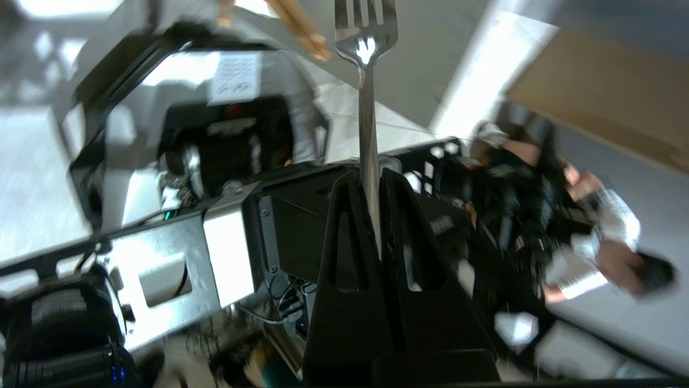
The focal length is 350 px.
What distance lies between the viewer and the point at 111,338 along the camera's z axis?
332 millimetres

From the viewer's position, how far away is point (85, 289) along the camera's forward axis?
349 millimetres

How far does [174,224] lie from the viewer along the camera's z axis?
40.6 centimetres

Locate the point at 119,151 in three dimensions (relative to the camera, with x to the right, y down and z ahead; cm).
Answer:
(-40.4, -8.5, 62.6)

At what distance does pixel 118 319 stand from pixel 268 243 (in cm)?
19.1

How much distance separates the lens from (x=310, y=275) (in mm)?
450

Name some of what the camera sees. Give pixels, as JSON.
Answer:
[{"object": "fork", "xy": [367, 107]}, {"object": "person", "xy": [566, 215]}]

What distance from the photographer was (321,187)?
0.476 meters

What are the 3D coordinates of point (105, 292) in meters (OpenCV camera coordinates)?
(-0.250, 0.098, 0.363)

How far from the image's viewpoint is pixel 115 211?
2.233 ft

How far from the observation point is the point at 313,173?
51.6 cm

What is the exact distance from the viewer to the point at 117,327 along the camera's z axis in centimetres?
34.8
